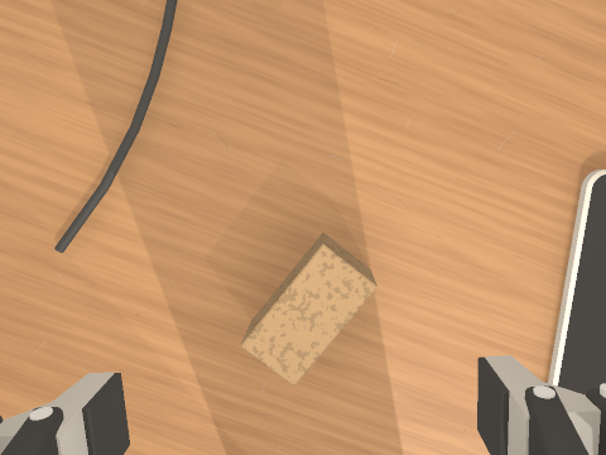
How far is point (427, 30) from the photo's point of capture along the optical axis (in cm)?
23.3

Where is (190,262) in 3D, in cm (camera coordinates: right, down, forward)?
(-5.9, 1.8, 25.6)

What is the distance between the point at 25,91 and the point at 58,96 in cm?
1.6

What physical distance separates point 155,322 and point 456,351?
163 millimetres

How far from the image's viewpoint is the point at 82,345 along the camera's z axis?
265 millimetres

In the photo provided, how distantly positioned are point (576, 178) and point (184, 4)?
21.5 cm

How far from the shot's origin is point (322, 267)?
0.711ft

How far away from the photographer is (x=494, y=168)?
24.2 centimetres

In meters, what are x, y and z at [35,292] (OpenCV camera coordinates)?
(-0.141, 0.034, 0.262)

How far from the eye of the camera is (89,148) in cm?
24.9

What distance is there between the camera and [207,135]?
246mm

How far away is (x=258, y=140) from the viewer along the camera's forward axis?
9.65 inches

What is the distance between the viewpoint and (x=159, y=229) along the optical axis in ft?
0.834

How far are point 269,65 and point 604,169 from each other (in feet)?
0.575

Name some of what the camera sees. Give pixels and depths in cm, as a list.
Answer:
- box (308,310): 22.0 cm
